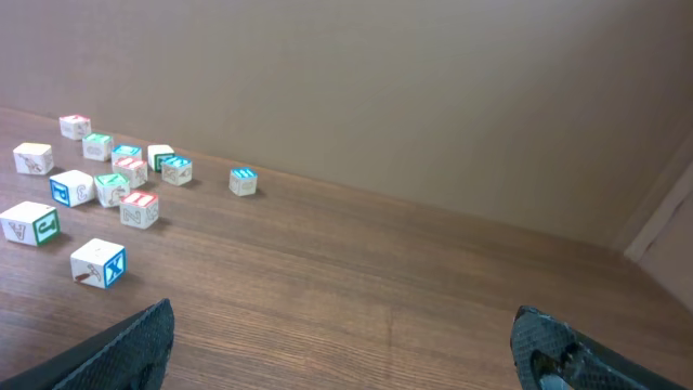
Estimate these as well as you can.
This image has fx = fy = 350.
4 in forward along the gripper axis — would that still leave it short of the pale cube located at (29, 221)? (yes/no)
Yes
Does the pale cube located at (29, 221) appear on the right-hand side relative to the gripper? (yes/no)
No
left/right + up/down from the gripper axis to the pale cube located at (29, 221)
11.8 in left, 3.5 in down
